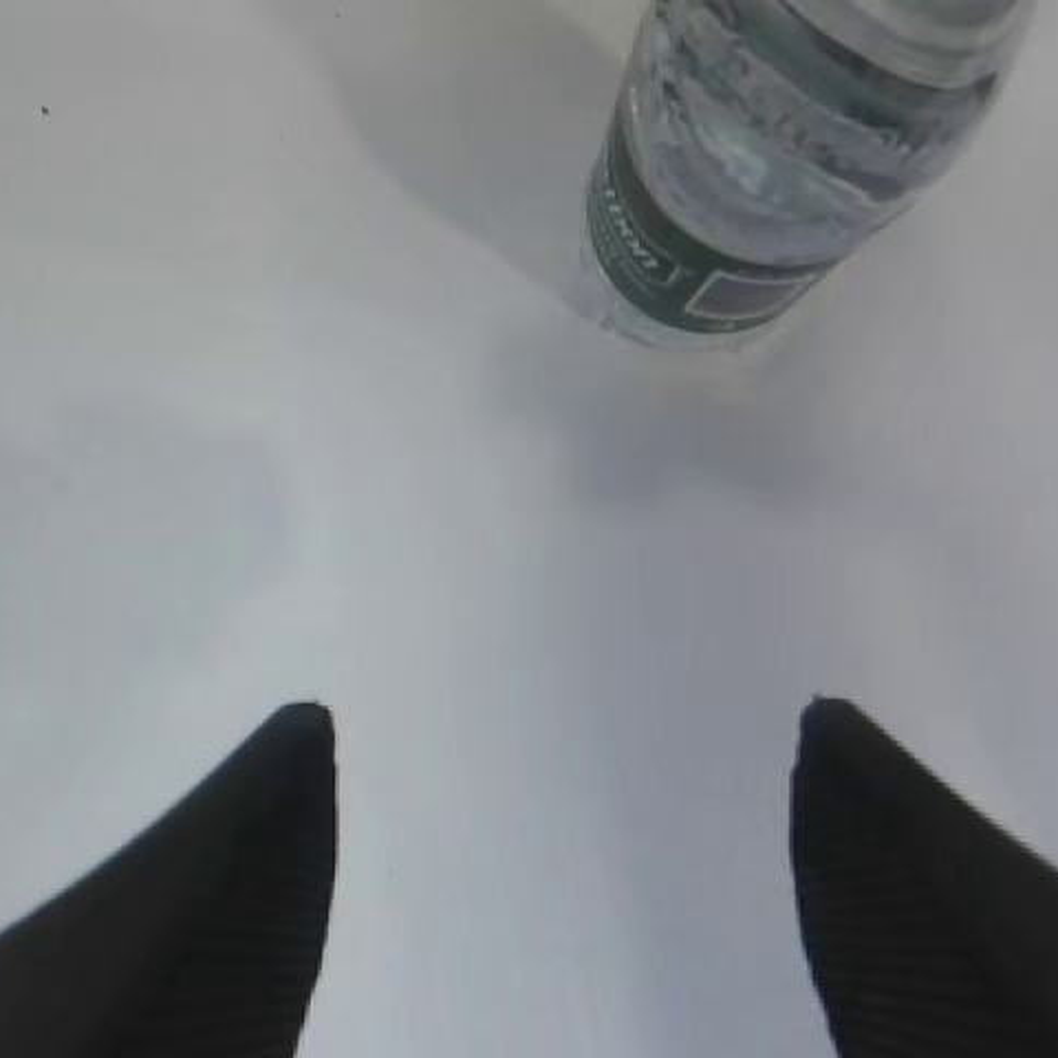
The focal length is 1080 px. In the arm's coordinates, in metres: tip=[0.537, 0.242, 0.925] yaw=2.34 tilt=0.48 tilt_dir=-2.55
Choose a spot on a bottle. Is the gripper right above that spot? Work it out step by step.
Bottle: pixel (781, 126)
Where the gripper would land: (501, 684)
Offset right in the picture ≈ 0.035 m
Offset up in the picture ≈ 0.090 m
Picture right, in the arm's axes = (cos(yaw), sin(yaw)) = (cos(2.34), sin(2.34)) = (-0.696, 0.718)
Picture up, in the arm's axes = (-sin(yaw), cos(yaw)) = (-0.718, -0.696)
Move = offset right * picture right + offset up * picture up = 0.035 * (-0.696, 0.718) + 0.090 * (-0.718, -0.696) = (-0.089, -0.038) m
Goal = tip + move = (0.537, 0.242) + (-0.089, -0.038) = (0.448, 0.204) m
Length of the move = sqrt((-0.089)^2 + (-0.038)^2) = 0.097 m
Lined up (within 0.02 m)? 0.097 >= 0.02, so no
